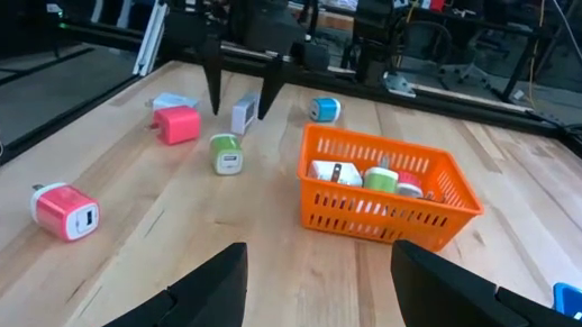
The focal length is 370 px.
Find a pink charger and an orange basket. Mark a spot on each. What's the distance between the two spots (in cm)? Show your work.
Pink charger: at (176, 119), depth ≈ 39.5 cm
Orange basket: at (344, 209), depth ≈ 30.5 cm
Gap in the image plane ≈ 19.2 cm
Depth gap = 39.5 - 30.5 = 9.0 cm
Distance = sqrt(gap in the image plane^2 + depth gap^2) = sqrt(19.2^2 + 9.0^2) = 21.2 cm
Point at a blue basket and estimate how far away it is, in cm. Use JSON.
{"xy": [579, 305], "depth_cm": 22.7}
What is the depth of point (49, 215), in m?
0.255
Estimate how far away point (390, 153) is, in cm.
38.2
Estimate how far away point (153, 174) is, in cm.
35.5
